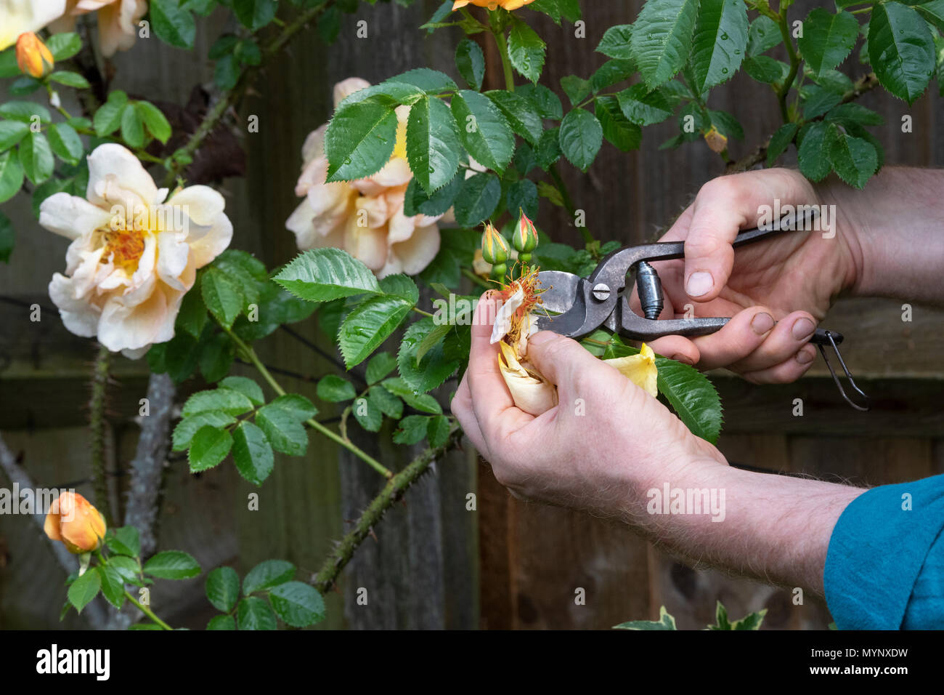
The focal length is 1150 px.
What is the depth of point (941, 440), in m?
0.968
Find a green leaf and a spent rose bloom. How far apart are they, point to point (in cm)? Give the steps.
Green leaf: pixel (327, 275), depth ≈ 60.3 cm
Spent rose bloom: pixel (131, 251), depth ≈ 73.1 cm
Offset in the image plane ≈ 14.3 cm
Depth offset = 73.1 - 60.3 = 12.8 cm
Distance = √(offset in the image plane² + depth offset²) = √(14.3² + 12.8²) = 19.2 cm
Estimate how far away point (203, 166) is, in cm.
89.5
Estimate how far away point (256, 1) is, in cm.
77.8
